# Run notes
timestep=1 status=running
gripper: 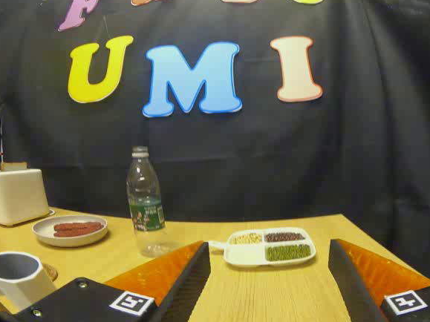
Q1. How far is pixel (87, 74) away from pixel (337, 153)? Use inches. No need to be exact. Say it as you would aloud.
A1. thirty-nine inches

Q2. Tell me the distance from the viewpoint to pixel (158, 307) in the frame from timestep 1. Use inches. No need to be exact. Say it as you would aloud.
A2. three inches

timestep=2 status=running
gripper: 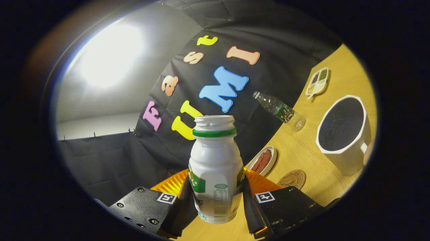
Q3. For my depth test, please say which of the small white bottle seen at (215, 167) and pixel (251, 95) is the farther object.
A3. pixel (251, 95)

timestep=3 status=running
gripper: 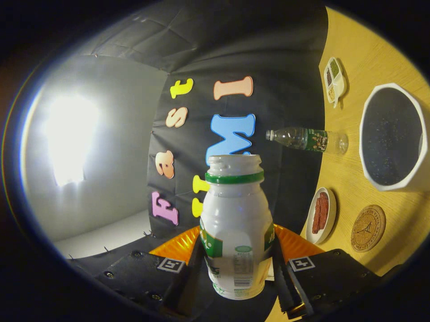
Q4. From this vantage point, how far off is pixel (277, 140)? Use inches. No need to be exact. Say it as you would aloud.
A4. fourteen inches

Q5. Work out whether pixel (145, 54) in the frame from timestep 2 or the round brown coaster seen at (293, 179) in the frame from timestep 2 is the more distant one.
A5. pixel (145, 54) in the frame from timestep 2

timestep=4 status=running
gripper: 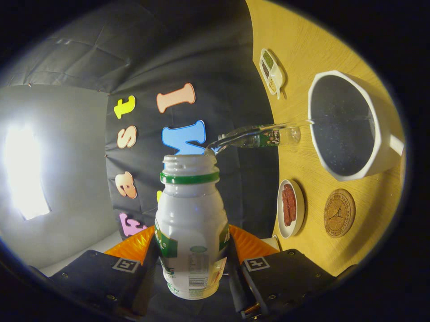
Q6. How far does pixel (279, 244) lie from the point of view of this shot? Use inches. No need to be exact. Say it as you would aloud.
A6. sixteen inches

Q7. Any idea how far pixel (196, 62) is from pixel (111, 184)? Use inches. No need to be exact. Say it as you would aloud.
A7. forty-nine inches

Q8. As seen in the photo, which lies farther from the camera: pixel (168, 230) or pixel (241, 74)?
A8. pixel (241, 74)

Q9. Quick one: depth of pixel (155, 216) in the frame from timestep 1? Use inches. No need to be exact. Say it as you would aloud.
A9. seventeen inches

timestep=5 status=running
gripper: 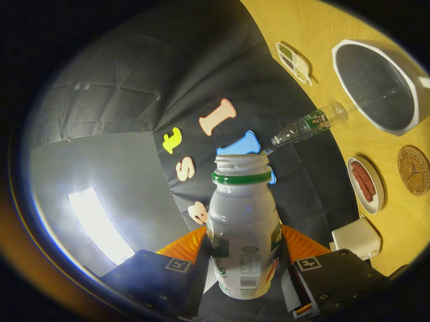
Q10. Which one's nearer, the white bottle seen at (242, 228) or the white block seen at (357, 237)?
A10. the white bottle

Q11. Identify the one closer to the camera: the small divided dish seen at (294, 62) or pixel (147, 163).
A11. the small divided dish seen at (294, 62)

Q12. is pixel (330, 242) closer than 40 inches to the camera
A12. yes

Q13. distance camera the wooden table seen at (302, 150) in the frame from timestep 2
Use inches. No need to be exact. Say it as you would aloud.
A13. nine inches

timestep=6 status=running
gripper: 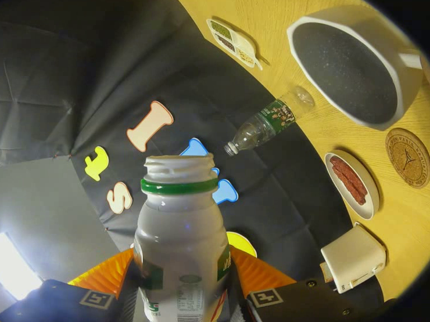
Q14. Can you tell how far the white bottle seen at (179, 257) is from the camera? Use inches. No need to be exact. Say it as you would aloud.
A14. three inches

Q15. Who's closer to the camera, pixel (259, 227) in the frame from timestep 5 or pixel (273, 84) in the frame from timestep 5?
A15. pixel (259, 227) in the frame from timestep 5

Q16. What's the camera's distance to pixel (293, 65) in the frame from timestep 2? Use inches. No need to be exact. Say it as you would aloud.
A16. twenty-two inches

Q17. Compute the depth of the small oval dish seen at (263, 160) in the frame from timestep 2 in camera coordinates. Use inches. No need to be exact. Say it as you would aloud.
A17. fourteen inches

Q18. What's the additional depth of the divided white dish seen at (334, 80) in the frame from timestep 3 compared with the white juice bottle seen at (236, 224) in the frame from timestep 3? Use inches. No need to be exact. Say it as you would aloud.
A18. seven inches

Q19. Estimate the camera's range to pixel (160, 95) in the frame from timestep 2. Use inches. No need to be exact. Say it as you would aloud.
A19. forty inches

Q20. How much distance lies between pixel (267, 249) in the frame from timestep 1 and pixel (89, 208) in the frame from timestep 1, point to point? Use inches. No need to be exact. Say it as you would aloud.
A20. twenty-seven inches

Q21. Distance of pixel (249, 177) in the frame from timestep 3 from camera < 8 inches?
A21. yes

